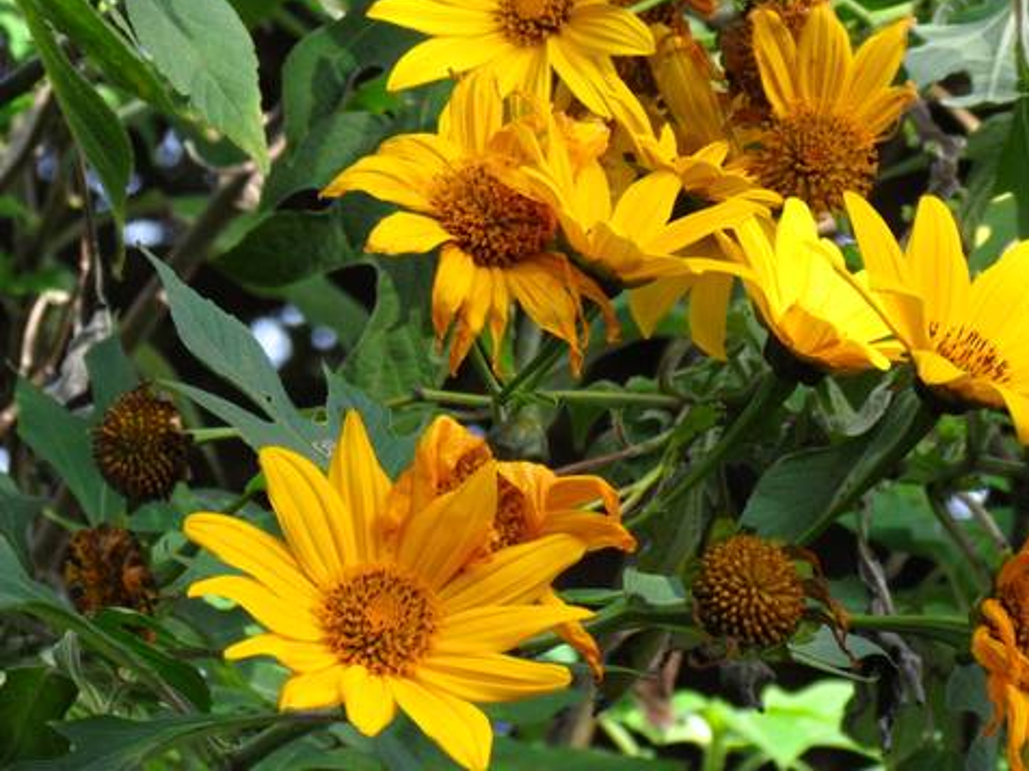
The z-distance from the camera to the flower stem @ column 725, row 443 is 86.9 cm.
